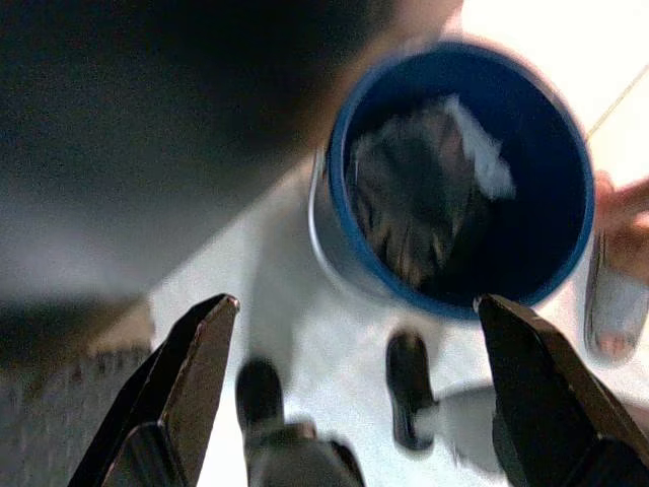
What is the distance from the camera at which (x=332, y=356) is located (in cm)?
65.4

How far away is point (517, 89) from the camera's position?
47.3cm

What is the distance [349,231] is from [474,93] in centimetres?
26.6

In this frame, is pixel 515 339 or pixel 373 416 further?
pixel 373 416

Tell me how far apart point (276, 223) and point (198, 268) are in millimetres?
138

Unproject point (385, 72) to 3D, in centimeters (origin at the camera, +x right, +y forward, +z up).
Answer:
(5.9, 43.0, 17.7)

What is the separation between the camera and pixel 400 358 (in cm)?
65.3

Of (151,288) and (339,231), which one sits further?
(151,288)

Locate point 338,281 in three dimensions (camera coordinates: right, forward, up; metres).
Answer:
(0.011, 0.500, -0.048)

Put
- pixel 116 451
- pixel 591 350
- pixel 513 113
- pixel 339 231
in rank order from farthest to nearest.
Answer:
pixel 591 350 > pixel 513 113 > pixel 339 231 > pixel 116 451

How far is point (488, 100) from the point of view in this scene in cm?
50.7

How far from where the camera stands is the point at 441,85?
1.649 feet

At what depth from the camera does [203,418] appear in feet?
0.28

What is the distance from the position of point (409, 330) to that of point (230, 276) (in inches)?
11.91

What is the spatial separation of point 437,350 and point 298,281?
0.26 metres

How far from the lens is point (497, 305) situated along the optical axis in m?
0.10

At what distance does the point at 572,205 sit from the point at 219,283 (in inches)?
19.02

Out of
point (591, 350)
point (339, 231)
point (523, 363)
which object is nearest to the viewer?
point (523, 363)

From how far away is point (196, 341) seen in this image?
3.35 inches

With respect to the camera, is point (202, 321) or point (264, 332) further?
point (264, 332)

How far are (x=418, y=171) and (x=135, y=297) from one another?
40.1cm

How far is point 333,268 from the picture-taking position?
0.48 m

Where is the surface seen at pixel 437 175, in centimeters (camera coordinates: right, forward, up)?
(13.4, 51.0, 8.3)
